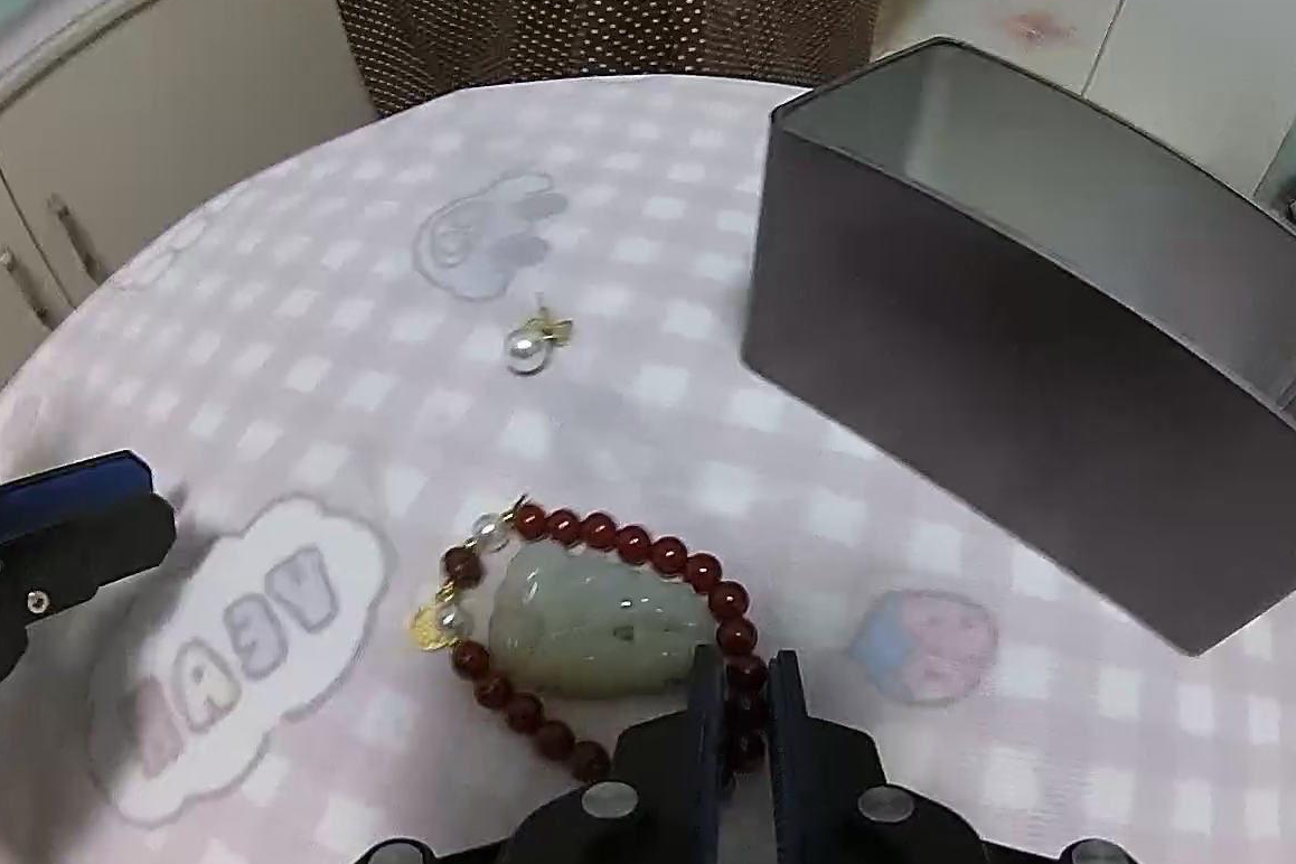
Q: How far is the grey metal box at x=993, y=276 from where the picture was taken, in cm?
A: approx. 11.1 cm
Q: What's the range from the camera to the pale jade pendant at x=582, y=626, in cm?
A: approx. 12.5 cm
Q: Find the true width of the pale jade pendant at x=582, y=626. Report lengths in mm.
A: approx. 27 mm
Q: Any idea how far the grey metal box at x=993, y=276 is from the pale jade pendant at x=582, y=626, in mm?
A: approx. 97 mm
